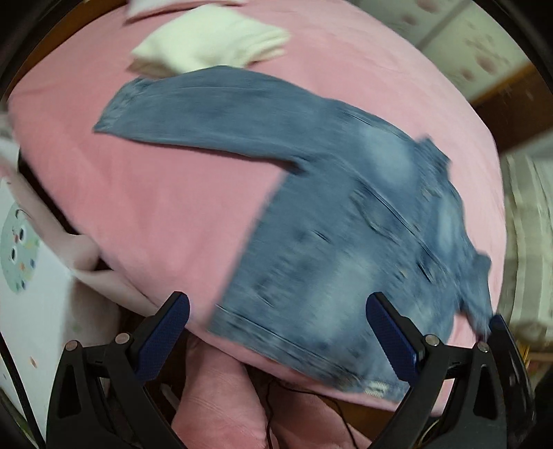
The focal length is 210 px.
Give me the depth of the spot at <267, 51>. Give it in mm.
362
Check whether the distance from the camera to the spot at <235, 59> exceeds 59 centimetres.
No
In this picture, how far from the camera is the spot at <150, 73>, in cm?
30.7
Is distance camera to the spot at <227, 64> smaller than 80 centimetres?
Yes
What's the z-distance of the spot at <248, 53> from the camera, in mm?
349
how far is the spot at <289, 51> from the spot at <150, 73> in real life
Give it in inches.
15.5
